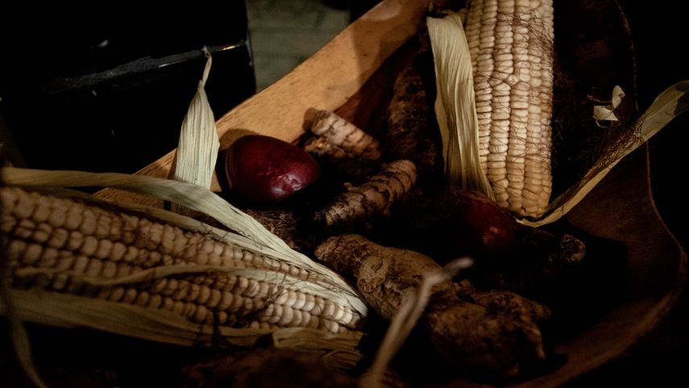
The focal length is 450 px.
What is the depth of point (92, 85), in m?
0.323
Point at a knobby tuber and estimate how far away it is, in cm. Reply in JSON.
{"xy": [444, 308], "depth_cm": 19.0}
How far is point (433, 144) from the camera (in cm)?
29.6
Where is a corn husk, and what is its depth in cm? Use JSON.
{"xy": [457, 105], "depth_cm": 28.1}
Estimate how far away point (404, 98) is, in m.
0.311
